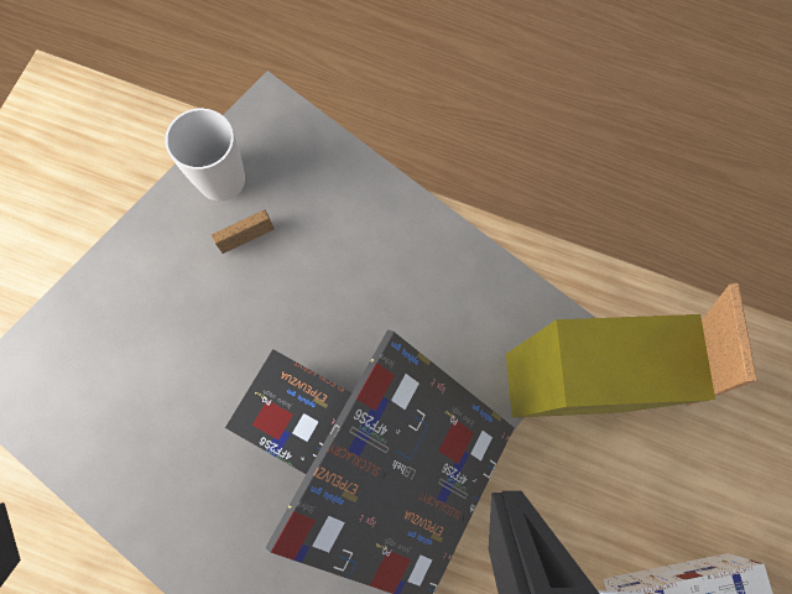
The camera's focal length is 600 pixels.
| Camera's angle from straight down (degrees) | 14° |
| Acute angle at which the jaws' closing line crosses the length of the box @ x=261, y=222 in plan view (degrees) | 27° |
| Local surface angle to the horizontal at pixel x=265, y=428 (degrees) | 0° |
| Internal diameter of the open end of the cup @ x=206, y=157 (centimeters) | 5.0 centimeters |
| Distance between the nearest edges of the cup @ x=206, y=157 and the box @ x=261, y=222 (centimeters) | 3.3 centimeters |
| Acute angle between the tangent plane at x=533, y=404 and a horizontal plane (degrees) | 90° |
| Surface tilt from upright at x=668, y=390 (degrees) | 90° |
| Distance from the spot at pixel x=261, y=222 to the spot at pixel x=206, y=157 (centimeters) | 9.1 centimeters |
